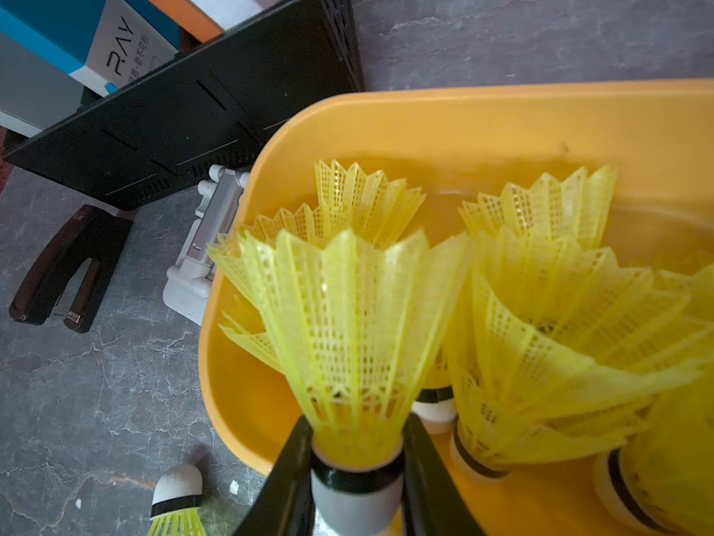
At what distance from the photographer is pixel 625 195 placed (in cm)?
14.6

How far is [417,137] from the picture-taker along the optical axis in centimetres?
15.5

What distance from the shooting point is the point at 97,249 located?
0.269m

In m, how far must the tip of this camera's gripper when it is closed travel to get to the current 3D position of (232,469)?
0.149

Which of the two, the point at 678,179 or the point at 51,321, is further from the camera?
the point at 51,321

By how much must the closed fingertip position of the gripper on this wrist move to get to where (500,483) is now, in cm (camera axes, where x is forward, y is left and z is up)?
(4.1, -6.4, -4.1)

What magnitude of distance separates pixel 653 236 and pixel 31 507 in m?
0.462

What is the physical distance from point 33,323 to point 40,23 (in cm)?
20.2

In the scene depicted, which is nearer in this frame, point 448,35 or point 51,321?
point 448,35

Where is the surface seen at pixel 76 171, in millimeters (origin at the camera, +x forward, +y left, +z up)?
(235, 221, 71)

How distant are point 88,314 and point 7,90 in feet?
0.542

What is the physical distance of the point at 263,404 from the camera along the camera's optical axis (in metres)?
0.150

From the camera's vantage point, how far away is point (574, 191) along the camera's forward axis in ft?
0.368

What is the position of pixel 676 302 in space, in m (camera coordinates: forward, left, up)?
(0.092, -0.098, -0.010)

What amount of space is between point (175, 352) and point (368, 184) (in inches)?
7.80

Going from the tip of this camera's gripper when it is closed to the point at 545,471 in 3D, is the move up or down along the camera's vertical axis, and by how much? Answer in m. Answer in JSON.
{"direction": "down", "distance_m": 0.038}

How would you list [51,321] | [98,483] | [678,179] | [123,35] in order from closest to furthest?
[678,179]
[123,35]
[98,483]
[51,321]

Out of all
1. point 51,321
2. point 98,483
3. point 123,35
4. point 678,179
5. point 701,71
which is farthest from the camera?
point 51,321

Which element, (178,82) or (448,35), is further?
(448,35)

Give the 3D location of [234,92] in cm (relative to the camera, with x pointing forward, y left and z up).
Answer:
(19.0, 7.8, 10.4)

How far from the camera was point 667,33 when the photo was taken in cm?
16.9

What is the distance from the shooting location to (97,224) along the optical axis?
265 mm

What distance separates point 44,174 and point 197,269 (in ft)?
0.499

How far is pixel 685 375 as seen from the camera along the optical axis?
2.91 inches

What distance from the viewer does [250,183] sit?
15.9cm

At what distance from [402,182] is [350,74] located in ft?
0.302

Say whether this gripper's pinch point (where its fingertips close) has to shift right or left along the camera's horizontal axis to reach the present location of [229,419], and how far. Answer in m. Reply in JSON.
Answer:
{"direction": "left", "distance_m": 0.057}
